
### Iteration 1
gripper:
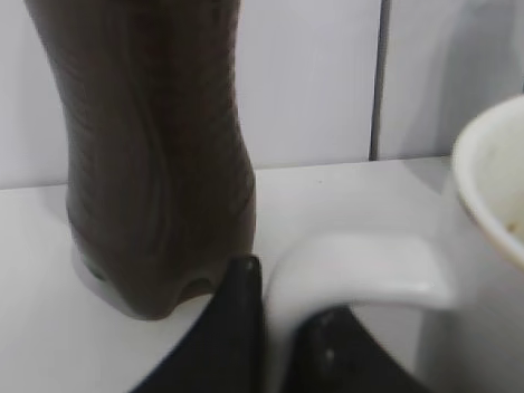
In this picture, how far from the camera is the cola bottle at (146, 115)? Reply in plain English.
Looking through the camera, the cola bottle at (146, 115) is about 14.2 centimeters away.
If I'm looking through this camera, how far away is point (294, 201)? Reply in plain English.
The estimated depth of point (294, 201) from the camera is 23.6 centimeters.

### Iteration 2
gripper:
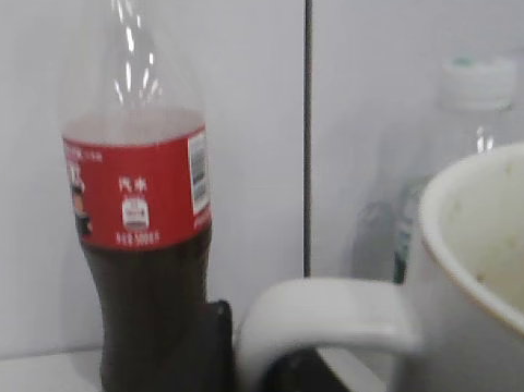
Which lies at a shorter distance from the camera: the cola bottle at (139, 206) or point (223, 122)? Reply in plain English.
Comparing how far the cola bottle at (139, 206) and point (223, 122) are from the camera, the nearer is the cola bottle at (139, 206).
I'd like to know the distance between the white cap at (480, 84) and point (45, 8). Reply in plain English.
Point (45, 8) lies at a distance from the white cap at (480, 84) of about 20.8 centimeters.

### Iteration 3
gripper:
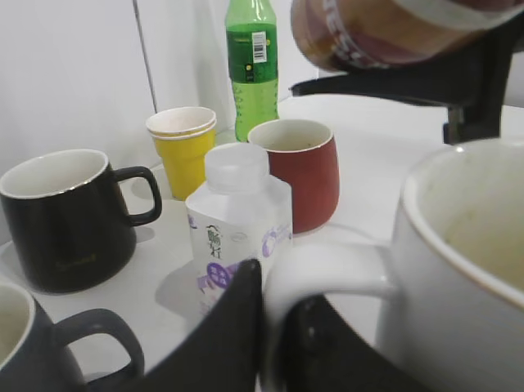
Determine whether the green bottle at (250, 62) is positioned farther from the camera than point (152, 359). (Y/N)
Y.
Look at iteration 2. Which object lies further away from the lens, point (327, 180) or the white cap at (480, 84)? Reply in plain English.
From the camera's viewpoint, the farther of point (327, 180) and the white cap at (480, 84) is point (327, 180).
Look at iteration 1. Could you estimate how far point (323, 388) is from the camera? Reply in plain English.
Relative to the camera, point (323, 388) sits at a depth of 7.4 centimeters.
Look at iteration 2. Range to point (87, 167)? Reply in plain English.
The distance from the camera to point (87, 167) is 21.1 centimeters.
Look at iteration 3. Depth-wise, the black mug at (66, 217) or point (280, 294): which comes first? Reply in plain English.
Of the black mug at (66, 217) and point (280, 294), the one in front from the camera's view is point (280, 294).
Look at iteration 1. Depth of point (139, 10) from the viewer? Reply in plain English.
Measured from the camera, point (139, 10) is 12.4 centimeters away.
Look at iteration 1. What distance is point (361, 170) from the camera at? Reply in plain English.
The range from the camera to point (361, 170) is 25.6 centimeters.
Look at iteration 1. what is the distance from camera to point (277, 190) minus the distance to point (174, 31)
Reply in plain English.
The range offset of point (277, 190) beyond point (174, 31) is 11.2 centimeters.
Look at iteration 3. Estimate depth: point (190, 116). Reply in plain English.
The camera sees point (190, 116) at a depth of 44.1 centimeters.
